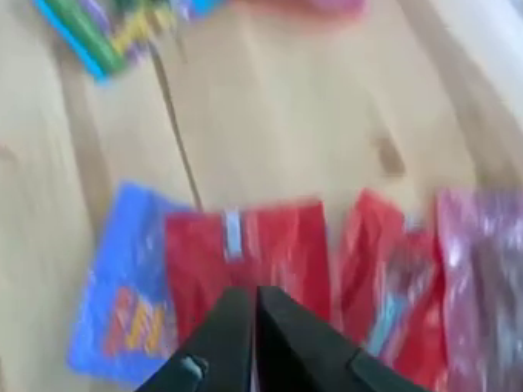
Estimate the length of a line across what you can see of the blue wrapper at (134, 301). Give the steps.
True size ≈ 7.1 cm
Opposite edges: (113, 378), (163, 196)
Size in the image = sqrt((163 - 113)^2 + (378 - 196)^2) = 189 px
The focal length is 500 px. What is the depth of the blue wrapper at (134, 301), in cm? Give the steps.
Distance = focal length * true size / size in the image = 500 * 7.1 / 189 = 18.8 cm
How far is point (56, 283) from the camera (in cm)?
19.5
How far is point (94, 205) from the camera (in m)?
0.206
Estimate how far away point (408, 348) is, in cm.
17.8
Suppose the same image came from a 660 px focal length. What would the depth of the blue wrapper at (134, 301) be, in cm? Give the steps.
Distance = focal length * true size / size in the image = 660 * 7.1 / 189 = 24.8 cm
